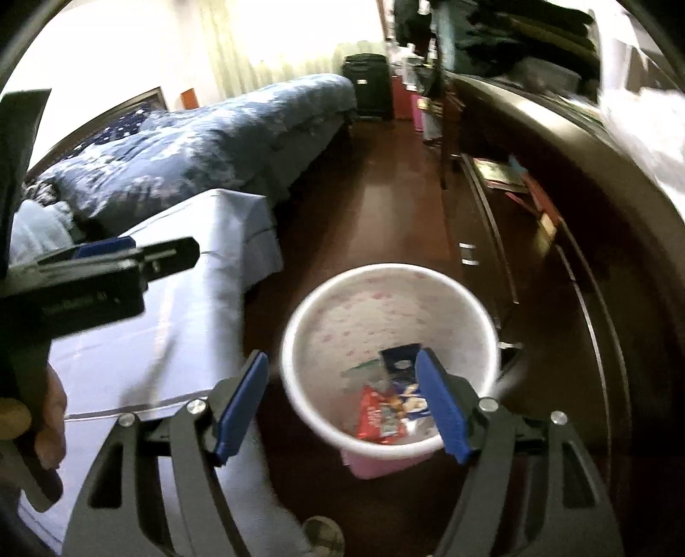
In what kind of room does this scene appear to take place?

The scene appears to take place in a bedroom.

distance camera point (473, 407)
(in centimetres) Format: JSON

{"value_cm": 7.3}

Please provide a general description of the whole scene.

A gripper with blue-padded fingers is held over a round, pale bin containing several colourful wrappers. The bin stands on a dark, reddish-brown floor between beds with blue coverings on the left and dark wooden furniture with an open drawer on the right. A curtained window and a dark suitcase are visible in the background.

